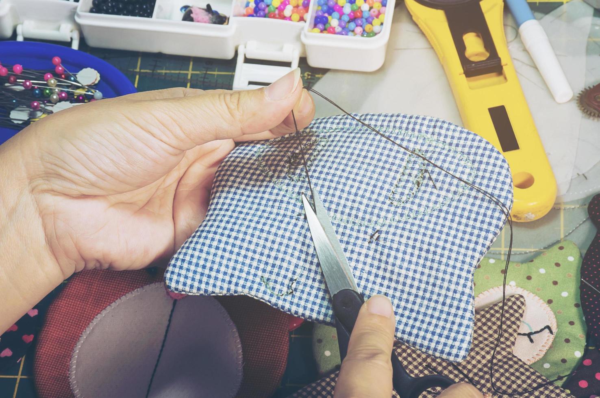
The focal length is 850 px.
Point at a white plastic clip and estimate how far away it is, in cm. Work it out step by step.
Position in the image: (261, 70)
Endpoints: (233, 76), (298, 50)
Apparent size = √((298 − 233)² + (76 − 50)²) = 70 px
True size ≈ 3.9 cm
Distance from the camera = focal length × true size / apparent size = 850 × 3.9 / 70 = 47.4 cm
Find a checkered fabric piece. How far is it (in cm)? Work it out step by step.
Position in the image: (366, 217)
Endpoints: (184, 243), (501, 217)
Apparent size = √((501 − 184)² + (243 − 217)²) = 318 px
True size ≈ 13.1 cm
Distance from the camera = focal length × true size / apparent size = 850 × 13.1 / 318 = 35.0 cm
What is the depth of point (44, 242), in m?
0.377
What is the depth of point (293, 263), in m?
0.348
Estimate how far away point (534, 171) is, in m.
0.413
